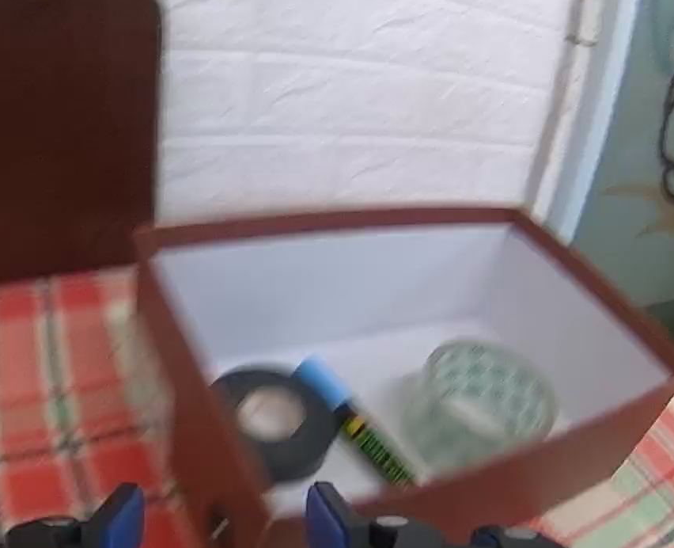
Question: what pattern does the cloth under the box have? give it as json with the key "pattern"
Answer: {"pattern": "plaid"}

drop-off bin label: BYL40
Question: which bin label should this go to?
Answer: bin BYL40

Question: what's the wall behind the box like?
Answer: it's a white wall with a brick-like texture.

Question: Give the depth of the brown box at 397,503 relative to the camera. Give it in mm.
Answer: 192

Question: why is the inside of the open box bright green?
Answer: it isn't green, the inside of the box is white.

